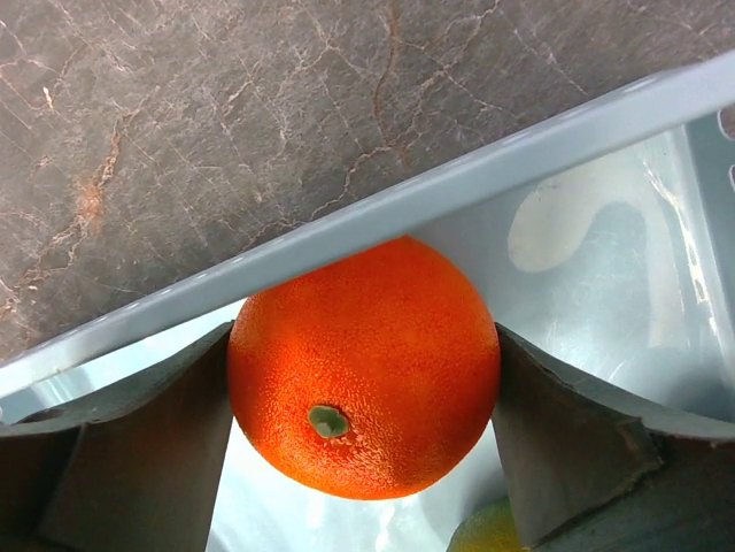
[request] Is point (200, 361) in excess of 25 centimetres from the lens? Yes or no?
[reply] No.
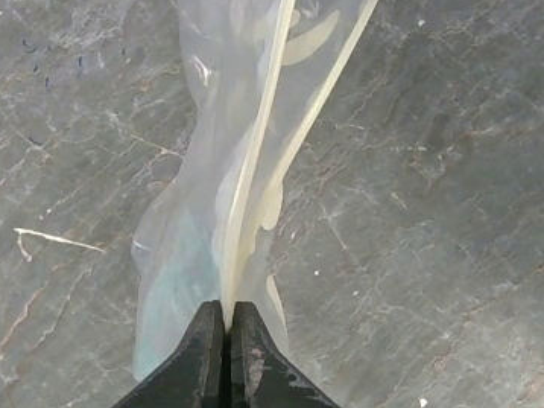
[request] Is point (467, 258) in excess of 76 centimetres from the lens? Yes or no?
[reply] No.
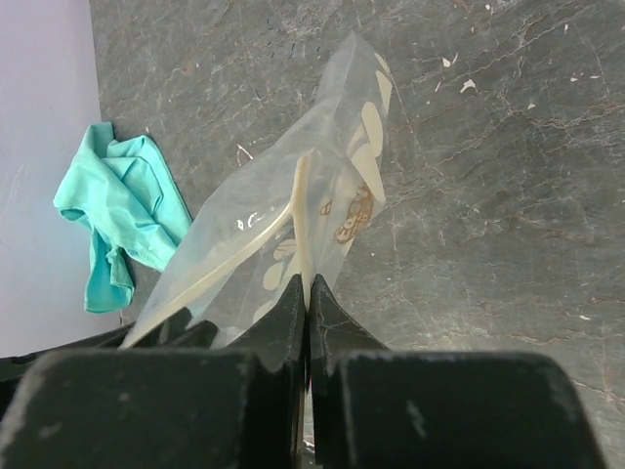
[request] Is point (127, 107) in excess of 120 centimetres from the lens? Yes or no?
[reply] No.
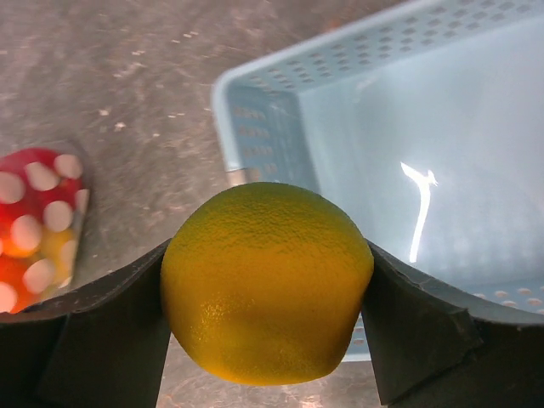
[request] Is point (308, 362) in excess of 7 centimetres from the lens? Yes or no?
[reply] Yes.
